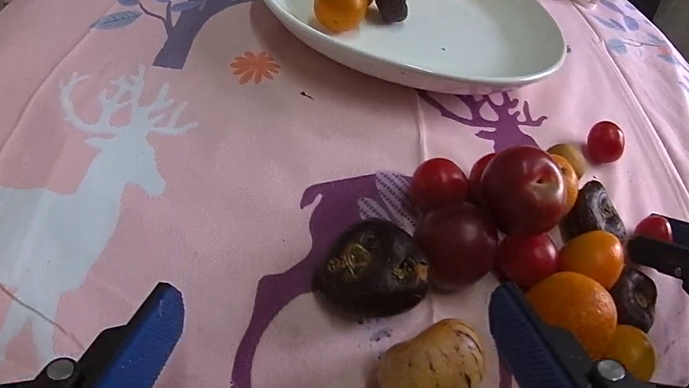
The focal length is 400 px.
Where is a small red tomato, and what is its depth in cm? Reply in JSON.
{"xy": [438, 182], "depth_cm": 18.0}
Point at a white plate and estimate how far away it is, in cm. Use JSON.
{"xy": [474, 31], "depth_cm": 30.8}
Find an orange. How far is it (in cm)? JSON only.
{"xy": [566, 300], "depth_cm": 13.3}
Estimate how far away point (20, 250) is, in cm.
14.9
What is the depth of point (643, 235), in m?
0.183
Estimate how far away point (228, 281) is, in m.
0.165
